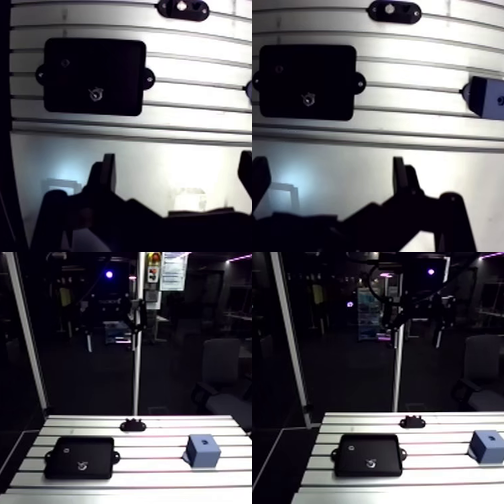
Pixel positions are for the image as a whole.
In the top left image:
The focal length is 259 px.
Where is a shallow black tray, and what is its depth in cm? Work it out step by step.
Position in the image: (72, 59)
Opposite edges: (92, 113), (96, 38)
Size in pixels = sqrt((96 - 92)**2 + (113 - 38)**2) = 75 px
True size ~ 15.1 cm
Depth = focal length * true size / size in pixels = 259 * 15.1 / 75 = 52.1 cm
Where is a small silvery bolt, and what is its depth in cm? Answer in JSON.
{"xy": [96, 94], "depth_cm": 50.9}
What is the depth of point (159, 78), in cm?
51.5
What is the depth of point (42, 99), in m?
0.522
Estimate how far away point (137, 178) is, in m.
0.564
